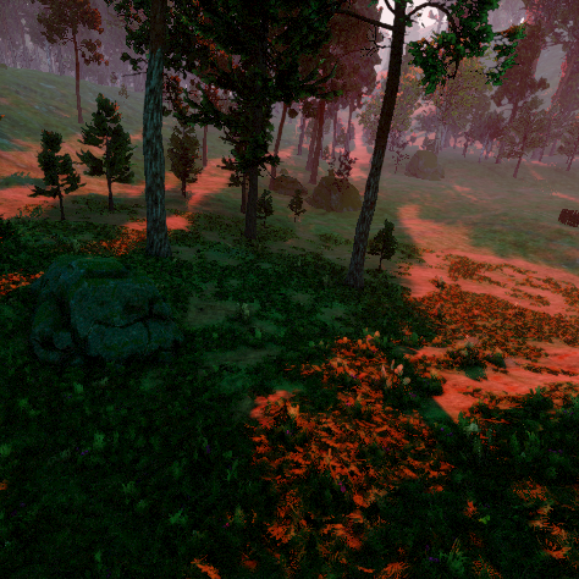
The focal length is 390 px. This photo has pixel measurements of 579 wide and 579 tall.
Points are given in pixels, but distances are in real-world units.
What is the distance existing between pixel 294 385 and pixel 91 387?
15.3 ft

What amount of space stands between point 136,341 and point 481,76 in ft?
282

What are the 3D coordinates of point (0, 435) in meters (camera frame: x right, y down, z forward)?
(-5.08, 2.57, 6.49)

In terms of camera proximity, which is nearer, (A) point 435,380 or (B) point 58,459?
(B) point 58,459

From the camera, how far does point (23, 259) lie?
15514mm

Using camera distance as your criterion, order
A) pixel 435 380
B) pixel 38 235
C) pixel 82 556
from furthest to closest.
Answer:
pixel 38 235
pixel 435 380
pixel 82 556

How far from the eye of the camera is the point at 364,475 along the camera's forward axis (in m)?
5.80

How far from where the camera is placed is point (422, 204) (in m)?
57.4

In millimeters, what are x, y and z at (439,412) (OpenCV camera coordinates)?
(3041, 2525, 8394)

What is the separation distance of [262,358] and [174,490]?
216 inches

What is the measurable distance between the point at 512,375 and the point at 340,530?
8922 millimetres

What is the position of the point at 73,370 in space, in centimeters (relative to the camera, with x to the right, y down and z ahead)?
(-531, 199, 920)

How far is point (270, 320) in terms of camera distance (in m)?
14.8

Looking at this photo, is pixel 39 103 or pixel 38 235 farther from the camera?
pixel 39 103

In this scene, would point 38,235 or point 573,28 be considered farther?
point 573,28

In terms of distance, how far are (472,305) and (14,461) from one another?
71.1 feet

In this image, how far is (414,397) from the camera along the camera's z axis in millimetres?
8694

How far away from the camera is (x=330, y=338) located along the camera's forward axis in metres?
13.3

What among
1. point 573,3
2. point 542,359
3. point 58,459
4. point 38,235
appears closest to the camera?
point 58,459

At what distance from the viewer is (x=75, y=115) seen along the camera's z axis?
63139mm

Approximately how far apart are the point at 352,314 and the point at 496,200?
58835 mm

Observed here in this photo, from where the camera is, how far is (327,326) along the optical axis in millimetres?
15310

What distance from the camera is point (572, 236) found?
136 feet
